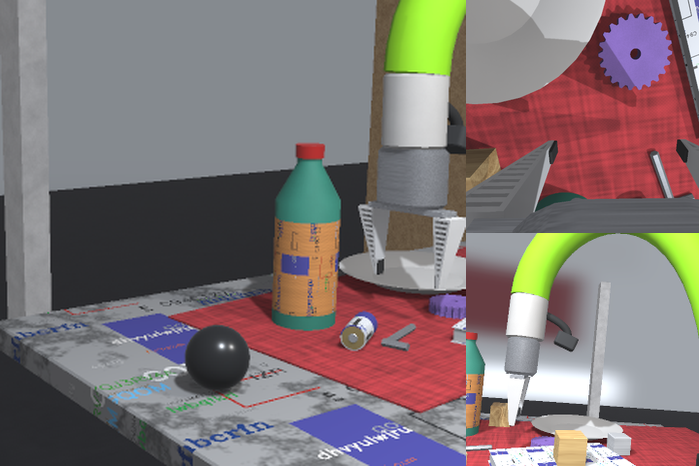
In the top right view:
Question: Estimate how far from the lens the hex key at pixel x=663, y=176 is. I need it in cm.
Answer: Close to 19.7 centimetres.

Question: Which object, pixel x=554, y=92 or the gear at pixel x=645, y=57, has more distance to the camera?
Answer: It would be pixel x=554, y=92.

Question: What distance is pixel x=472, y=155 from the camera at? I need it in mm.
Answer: Somewhere near 192 millimetres.

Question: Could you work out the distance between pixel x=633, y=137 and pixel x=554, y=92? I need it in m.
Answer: Around 0.080 metres.

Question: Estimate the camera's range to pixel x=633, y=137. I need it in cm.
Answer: The depth is 19.2 centimetres.

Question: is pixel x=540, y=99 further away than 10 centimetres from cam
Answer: yep

